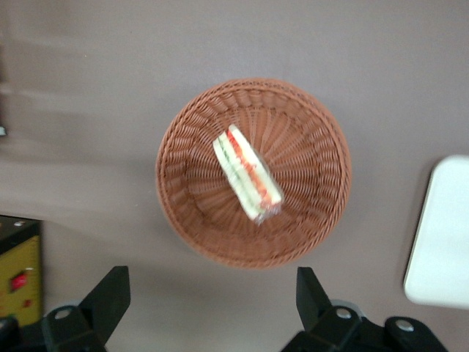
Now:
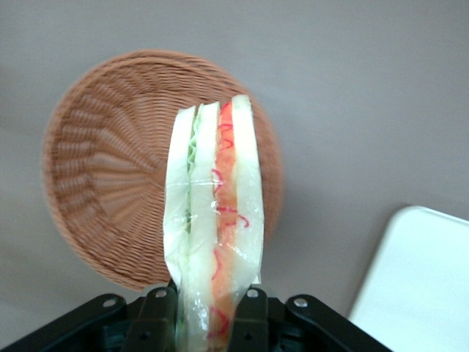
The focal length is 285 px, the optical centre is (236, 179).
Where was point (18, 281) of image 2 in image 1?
[139, 286]
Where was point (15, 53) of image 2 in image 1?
[106, 103]
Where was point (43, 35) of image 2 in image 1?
[127, 83]
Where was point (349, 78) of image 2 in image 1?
[383, 68]
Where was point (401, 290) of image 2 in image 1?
[450, 225]
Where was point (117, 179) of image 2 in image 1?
[211, 186]
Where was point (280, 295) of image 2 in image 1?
[355, 250]
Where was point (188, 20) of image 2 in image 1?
[246, 46]
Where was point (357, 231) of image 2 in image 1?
[408, 186]
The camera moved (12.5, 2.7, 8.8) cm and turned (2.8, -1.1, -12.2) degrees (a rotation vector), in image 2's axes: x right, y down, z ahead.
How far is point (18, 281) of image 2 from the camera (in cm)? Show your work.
In image 1: (139, 286)
Lens distortion: small
Without the rotation = (139, 286) rotated by (-2.8, 1.1, 12.2) degrees = (121, 278)
Shift in x = 121 - 18 = 103 px
Pixels from centre = 121 - 236 = -115 px
Depth = (focal length * move right - pixels from centre * move ahead) / shift = (285 * 12.5 - (-115) * 8.8) / 103 = (3562.5 - (-1012)) / 103 = 4574.5 / 103 = 44.4 cm
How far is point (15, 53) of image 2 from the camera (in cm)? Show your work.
In image 1: (106, 103)
Lens distortion: small
Without the rotation = (106, 103) rotated by (-2.8, 1.1, 12.2) degrees = (131, 94)
Shift in x = 131 - 15 = 116 px
Pixels from centre = 131 - 236 = -105 px
Depth = (focal length * move right - pixels from centre * move ahead) / shift = (285 * 12.5 - (-105) * 8.8) / 116 = (3562.5 - (-924)) / 116 = 4486.5 / 116 = 38.7 cm
